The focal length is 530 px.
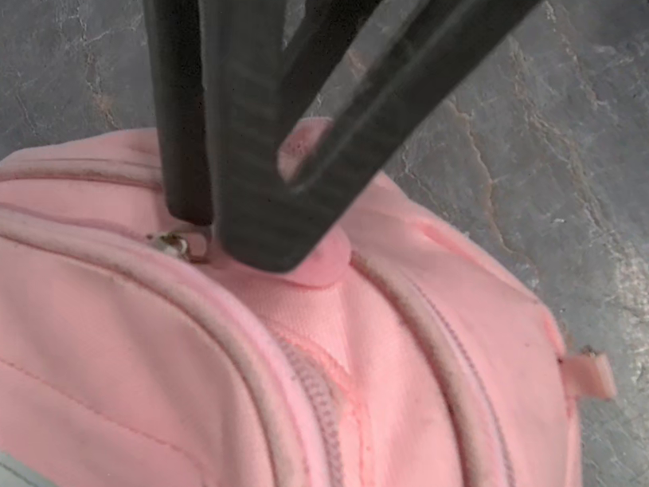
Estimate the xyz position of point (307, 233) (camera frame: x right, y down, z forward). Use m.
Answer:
(-0.003, -0.001, 0.095)

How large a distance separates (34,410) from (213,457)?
5.7 centimetres

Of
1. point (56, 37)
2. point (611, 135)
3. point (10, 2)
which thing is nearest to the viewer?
point (611, 135)

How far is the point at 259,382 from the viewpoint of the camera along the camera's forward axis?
86mm

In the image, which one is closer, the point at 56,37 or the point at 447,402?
the point at 447,402

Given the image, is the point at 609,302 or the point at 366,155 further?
the point at 609,302

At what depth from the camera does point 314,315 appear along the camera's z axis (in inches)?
4.52

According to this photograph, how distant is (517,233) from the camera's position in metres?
0.281

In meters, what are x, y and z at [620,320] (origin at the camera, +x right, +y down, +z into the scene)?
(0.133, 0.034, 0.252)

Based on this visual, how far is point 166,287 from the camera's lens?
10.2 cm

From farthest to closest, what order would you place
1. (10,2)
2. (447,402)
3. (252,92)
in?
(10,2) → (447,402) → (252,92)

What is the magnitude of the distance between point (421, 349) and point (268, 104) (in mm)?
57

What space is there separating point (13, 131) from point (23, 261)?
12.60 inches

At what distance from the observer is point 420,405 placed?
0.343 ft

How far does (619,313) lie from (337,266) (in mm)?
188

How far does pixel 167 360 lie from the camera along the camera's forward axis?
4.00 inches

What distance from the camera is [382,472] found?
3.76 inches

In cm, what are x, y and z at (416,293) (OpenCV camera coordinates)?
(1.9, 1.1, 11.6)

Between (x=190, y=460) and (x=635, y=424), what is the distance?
0.210 metres

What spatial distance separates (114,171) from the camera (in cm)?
16.7

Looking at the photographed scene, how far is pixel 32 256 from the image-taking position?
13.1 cm

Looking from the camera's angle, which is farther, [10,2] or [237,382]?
[10,2]

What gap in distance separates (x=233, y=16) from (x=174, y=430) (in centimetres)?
7.0
